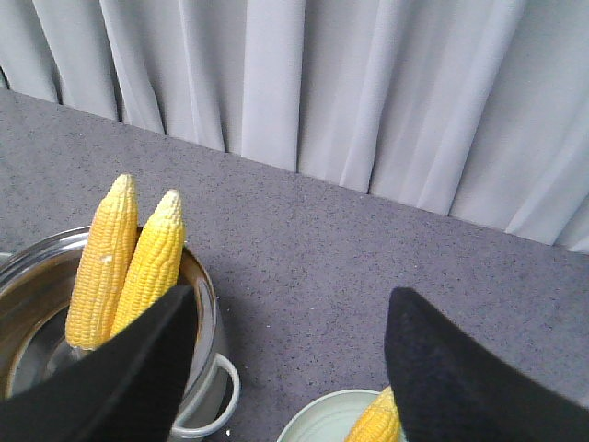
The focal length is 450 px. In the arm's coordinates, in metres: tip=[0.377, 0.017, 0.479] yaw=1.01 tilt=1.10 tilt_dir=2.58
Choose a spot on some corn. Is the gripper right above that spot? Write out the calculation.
Corn: at (107, 253)
Going straight down, the gripper lands: below the picture
Gap right in the picture ≈ -0.176 m
Gap up in the picture ≈ 0.205 m
Picture right, in the arm's axes = (cos(yaw), sin(yaw)) = (cos(1.01), sin(1.01)) = (0.532, 0.847)
Picture up, in the arm's axes = (-sin(yaw), cos(yaw)) = (-0.847, 0.532)
Move = gap right × picture right + gap up × picture up = -0.176 × (0.532, 0.847) + 0.205 × (-0.847, 0.532) = (-0.267, -0.040) m
New position = tip + move = (0.377, 0.017) + (-0.267, -0.040) = (0.110, -0.023) m
Distance to move = √((-0.267)² + (-0.040)²) = 0.270 m
Lined up (within 0.02 m)? 0.270 ≥ 0.02, so no
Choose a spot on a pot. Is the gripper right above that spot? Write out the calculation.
Pot: at (38, 276)
Going straight down, the gripper lands: below the picture
Gap right in the picture ≈ -0.257 m
Gap up in the picture ≈ 0.204 m
Picture right, in the arm's axes = (cos(yaw), sin(yaw)) = (cos(1.01), sin(1.01)) = (0.532, 0.847)
Picture up, in the arm's axes = (-sin(yaw), cos(yaw)) = (-0.847, 0.532)
Move = gap right × picture right + gap up × picture up = -0.257 × (0.532, 0.847) + 0.204 × (-0.847, 0.532) = (-0.310, -0.109) m
New position = tip + move = (0.377, 0.017) + (-0.310, -0.109) = (0.067, -0.092) m
Distance to move = √((-0.310)² + (-0.109)²) = 0.329 m
Lined up (within 0.02 m)? 0.329 ≥ 0.02, so no
